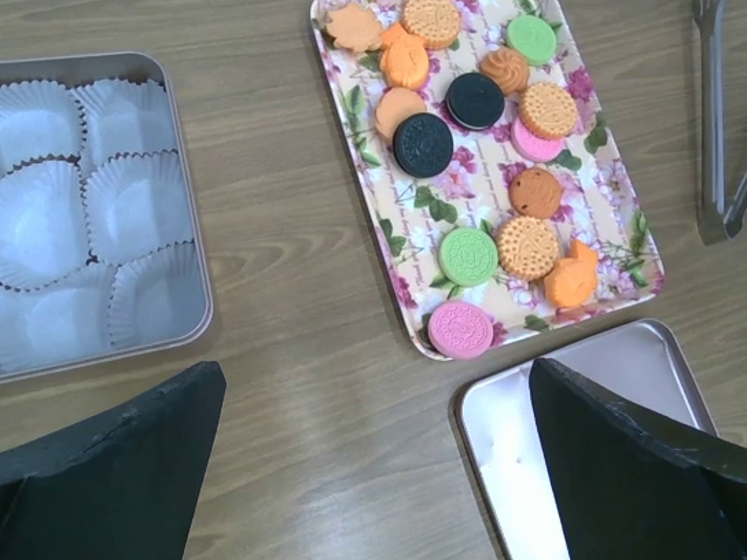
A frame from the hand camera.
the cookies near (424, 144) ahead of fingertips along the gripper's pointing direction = 0.260 m
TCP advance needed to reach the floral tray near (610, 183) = 0.275 m
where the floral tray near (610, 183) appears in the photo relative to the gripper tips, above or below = Above
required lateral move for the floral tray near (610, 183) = Right
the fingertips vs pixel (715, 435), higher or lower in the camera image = Higher
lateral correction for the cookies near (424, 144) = Right: 0.035 m
